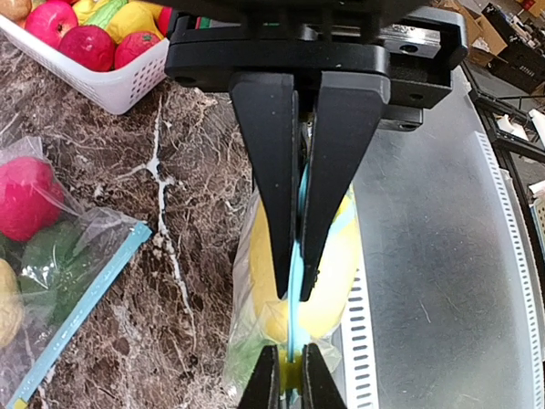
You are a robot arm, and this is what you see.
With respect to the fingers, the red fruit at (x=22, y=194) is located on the left.
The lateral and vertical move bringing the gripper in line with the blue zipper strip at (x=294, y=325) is 0 cm to the right and 1 cm up.
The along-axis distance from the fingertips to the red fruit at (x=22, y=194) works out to 11 cm.
